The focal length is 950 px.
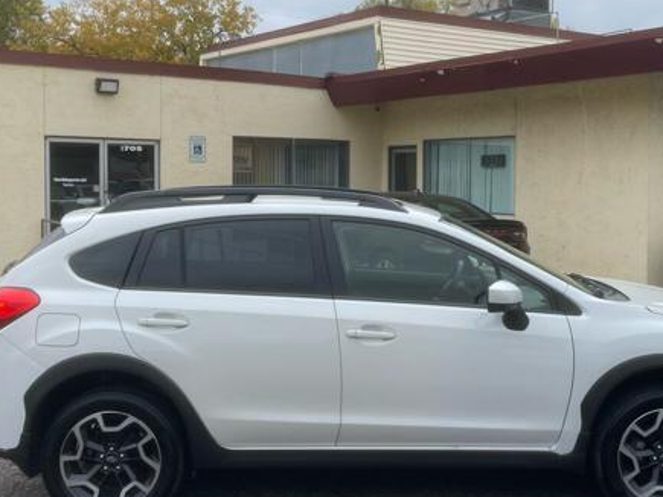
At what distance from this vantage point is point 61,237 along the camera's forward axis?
4.85 metres

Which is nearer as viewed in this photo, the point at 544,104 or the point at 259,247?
the point at 259,247

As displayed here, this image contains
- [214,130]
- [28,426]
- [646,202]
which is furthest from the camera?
[214,130]

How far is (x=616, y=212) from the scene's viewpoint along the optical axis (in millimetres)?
13434

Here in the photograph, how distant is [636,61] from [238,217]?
9008mm

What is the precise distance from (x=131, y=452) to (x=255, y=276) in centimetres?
103

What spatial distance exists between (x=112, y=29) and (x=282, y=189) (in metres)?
40.3

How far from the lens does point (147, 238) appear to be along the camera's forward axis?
189 inches

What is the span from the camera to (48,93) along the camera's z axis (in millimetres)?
14588

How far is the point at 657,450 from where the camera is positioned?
4647 mm

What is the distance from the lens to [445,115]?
16639 mm

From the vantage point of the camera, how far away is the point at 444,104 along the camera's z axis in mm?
16666

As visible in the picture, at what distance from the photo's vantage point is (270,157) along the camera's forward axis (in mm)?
17350

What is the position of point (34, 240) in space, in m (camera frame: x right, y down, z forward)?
(-4.47, -0.13, 14.57)

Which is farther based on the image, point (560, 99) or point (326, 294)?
point (560, 99)

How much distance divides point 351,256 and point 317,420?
816 mm

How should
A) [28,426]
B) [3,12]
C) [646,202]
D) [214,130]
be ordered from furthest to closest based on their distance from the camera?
[3,12], [214,130], [646,202], [28,426]

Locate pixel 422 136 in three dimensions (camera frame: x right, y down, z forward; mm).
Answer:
(1664, -2039, 17183)

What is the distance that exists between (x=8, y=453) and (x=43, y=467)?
179 millimetres

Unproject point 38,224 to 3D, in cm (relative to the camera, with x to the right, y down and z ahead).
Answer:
(-443, -36, 1465)

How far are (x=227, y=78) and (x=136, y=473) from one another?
12.4m

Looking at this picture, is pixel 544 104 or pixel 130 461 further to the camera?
pixel 544 104

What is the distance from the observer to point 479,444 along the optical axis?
4.64 m
